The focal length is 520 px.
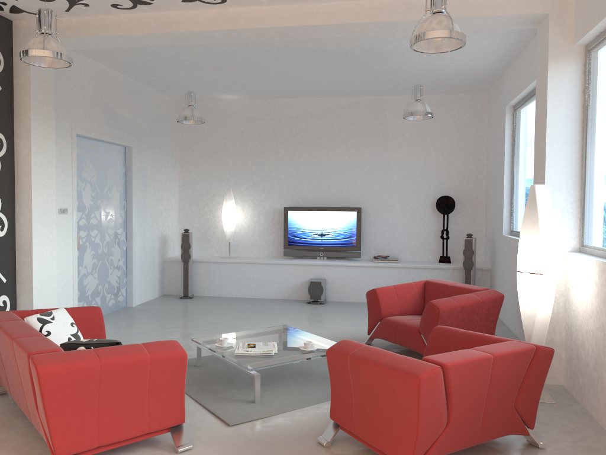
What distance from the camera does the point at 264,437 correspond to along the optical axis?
11.8ft

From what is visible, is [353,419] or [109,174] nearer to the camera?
[353,419]

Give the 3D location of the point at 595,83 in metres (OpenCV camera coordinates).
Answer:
(2.46, -1.21, 4.42)

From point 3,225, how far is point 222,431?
3.40m

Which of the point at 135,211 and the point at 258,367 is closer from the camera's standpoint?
the point at 258,367

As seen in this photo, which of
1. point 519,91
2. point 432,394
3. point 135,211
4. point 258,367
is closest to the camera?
point 432,394

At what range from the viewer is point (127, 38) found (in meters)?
5.42

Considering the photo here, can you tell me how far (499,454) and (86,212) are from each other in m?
5.79

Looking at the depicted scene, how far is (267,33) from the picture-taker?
206 inches

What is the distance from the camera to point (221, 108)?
9607mm

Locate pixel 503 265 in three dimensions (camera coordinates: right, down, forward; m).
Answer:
(2.80, 0.52, 7.32)

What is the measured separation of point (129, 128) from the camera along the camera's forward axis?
797 centimetres

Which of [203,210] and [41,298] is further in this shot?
[203,210]

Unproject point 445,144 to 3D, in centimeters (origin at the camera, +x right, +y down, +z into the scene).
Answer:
(243, -141, 896)

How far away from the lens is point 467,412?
303 centimetres

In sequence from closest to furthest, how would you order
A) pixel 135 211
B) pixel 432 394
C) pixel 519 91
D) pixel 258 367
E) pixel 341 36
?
pixel 432 394 < pixel 258 367 < pixel 341 36 < pixel 519 91 < pixel 135 211

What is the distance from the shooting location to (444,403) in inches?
115

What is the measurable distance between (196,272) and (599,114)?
6.73 metres

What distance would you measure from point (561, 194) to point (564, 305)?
3.26 ft

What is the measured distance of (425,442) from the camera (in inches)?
115

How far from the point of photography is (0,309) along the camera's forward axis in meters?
5.40

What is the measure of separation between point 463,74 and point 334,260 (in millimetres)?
3610

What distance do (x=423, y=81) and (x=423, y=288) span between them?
3.54 metres
